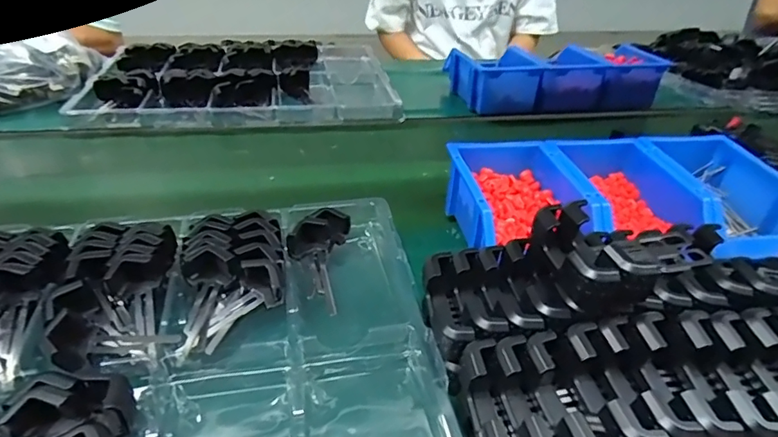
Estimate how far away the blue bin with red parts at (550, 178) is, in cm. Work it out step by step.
Edge pixels: (445, 205), (607, 202)
Real size ≈ 17.8 cm
Apparent size = √((607 - 445)² + (205 - 202)²) = 162 px
Focal length ≈ 510 px
Depth = focal length × real size / apparent size = 510 × 17.8 / 162 = 56.0 cm
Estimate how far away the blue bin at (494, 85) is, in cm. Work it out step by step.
Edge pixels: (443, 69), (546, 66)
Real size ≈ 18.0 cm
Apparent size = √((546 - 443)² + (69 - 66)²) = 103 px
Depth = focal length × real size / apparent size = 510 × 18.0 / 103 = 89.1 cm
